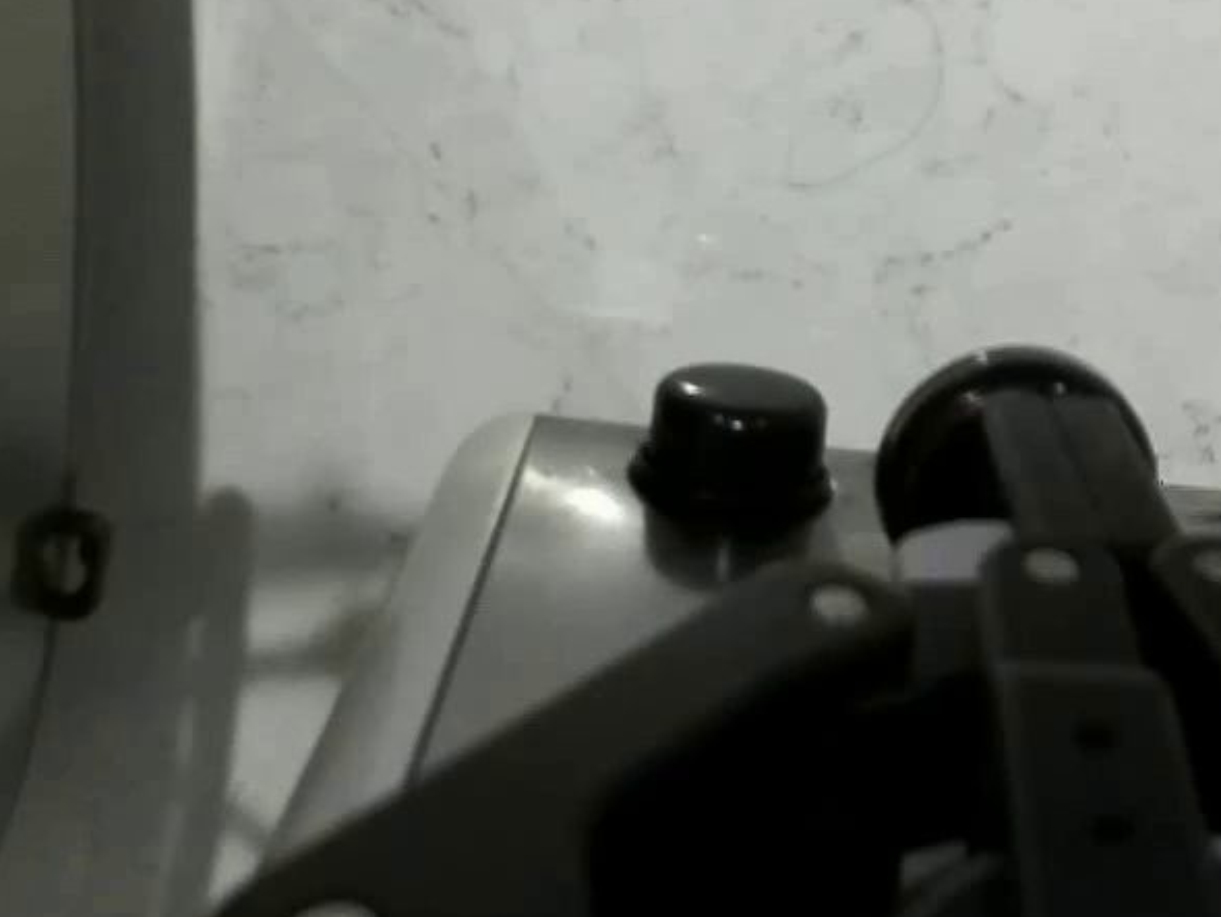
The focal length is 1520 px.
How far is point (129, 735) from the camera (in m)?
0.28
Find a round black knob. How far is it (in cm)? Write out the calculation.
Location: (731, 475)
Endpoints: (638, 450), (822, 450)
Size in the image = 822 - 638 = 184 px
Physical size ≈ 2.6 cm
Depth = focal length · physical size / size in the image = 1520 · 2.6 / 184 = 21.5 cm
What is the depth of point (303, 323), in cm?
26.3
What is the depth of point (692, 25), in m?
0.25
